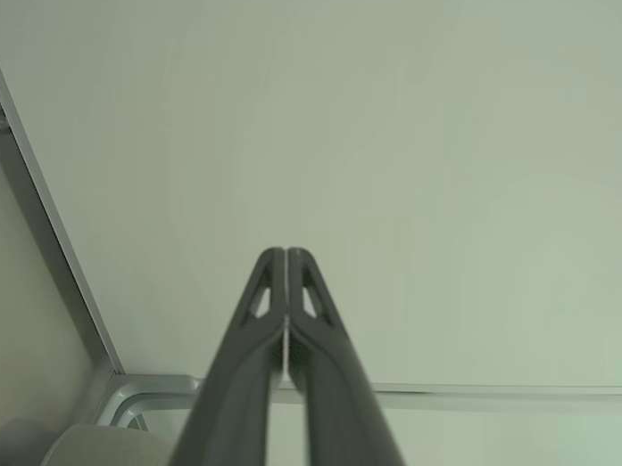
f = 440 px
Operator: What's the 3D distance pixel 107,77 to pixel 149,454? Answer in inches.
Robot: The distance separating pixel 107,77 and pixel 149,454 is roughly 21.0 inches.
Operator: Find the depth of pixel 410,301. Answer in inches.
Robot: The distance between the lens and pixel 410,301 is 29.6 inches.
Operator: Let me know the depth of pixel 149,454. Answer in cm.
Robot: Relative to the camera, pixel 149,454 sits at a depth of 61.1 centimetres.
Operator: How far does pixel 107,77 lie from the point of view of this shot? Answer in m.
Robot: The distance from the camera to pixel 107,77 is 0.547 metres.
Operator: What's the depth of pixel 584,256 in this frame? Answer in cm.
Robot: Measured from the camera, pixel 584,256 is 66.9 centimetres away.
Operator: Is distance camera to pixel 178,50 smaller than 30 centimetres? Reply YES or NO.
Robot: NO.
